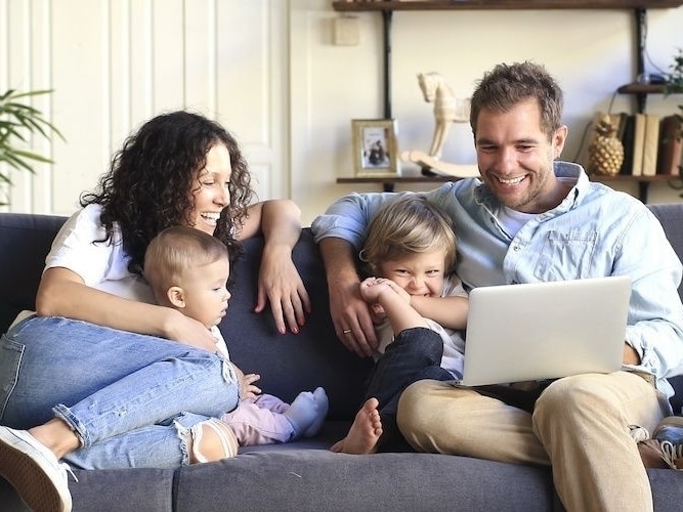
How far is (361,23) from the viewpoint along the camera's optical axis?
14.7 feet

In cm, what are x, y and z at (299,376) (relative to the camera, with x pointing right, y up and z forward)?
(-9, -25, 243)

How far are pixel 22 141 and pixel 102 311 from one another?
2.55 metres

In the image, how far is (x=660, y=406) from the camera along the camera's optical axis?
2179mm

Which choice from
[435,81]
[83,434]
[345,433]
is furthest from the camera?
[435,81]

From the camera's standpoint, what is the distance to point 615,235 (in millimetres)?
2295

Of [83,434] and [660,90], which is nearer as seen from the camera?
[83,434]

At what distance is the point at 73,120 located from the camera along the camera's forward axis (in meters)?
4.52

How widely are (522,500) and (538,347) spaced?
0.26 m

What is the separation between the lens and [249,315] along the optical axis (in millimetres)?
2458

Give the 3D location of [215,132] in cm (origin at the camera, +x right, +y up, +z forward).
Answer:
(-26, 26, 243)

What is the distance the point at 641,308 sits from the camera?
2234mm

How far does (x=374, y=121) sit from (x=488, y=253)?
2114mm

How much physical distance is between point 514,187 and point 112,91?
2574 mm

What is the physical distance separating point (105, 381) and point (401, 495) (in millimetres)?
576

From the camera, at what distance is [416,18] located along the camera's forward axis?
14.7 feet

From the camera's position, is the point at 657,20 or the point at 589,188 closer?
the point at 589,188

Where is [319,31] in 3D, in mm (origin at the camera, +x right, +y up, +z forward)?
(-83, 873, 4494)

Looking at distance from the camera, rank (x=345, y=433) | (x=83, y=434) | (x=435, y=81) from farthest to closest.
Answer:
1. (x=435, y=81)
2. (x=345, y=433)
3. (x=83, y=434)

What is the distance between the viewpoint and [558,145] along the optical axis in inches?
94.2

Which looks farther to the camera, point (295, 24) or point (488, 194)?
point (295, 24)

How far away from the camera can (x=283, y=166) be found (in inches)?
179

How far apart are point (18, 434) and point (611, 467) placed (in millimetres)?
931
